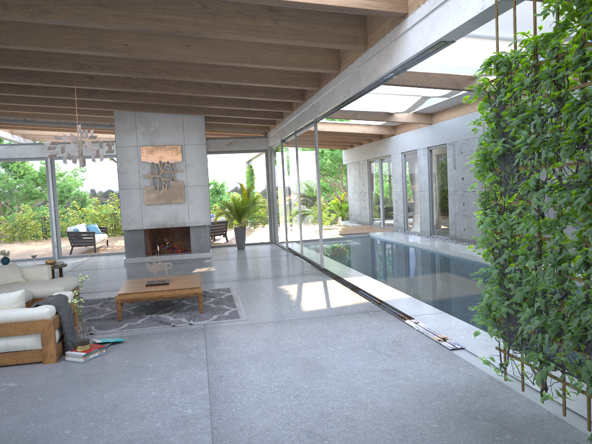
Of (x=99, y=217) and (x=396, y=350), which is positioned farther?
(x=99, y=217)

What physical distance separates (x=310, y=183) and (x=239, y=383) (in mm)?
6507

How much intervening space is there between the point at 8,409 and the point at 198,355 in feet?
5.25

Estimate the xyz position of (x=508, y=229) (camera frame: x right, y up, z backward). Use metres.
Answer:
(1.42, -0.05, -3.44)

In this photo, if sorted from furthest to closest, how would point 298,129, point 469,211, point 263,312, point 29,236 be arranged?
point 29,236
point 469,211
point 298,129
point 263,312

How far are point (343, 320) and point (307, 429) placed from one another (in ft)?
8.69

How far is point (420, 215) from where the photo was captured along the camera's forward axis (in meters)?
14.9

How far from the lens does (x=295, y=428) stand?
10.7 feet

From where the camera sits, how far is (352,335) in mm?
5226

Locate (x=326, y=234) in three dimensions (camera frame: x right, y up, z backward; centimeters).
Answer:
(97, -40, -1642)

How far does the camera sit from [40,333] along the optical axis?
189 inches

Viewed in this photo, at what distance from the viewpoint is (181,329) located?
5808 millimetres

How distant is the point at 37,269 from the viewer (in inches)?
315

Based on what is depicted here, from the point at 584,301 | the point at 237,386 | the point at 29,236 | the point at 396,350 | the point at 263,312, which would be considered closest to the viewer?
the point at 584,301

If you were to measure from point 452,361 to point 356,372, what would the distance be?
834 millimetres

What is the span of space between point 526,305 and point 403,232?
41.8 feet

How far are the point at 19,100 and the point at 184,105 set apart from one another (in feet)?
11.7

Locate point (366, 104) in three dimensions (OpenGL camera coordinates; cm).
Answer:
(166, 277, -1211)

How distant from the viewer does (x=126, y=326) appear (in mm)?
6006

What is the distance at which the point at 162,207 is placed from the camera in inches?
472

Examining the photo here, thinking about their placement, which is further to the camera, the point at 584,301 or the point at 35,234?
the point at 35,234

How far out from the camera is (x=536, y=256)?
3.24 metres

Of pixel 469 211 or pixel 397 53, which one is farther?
pixel 469 211
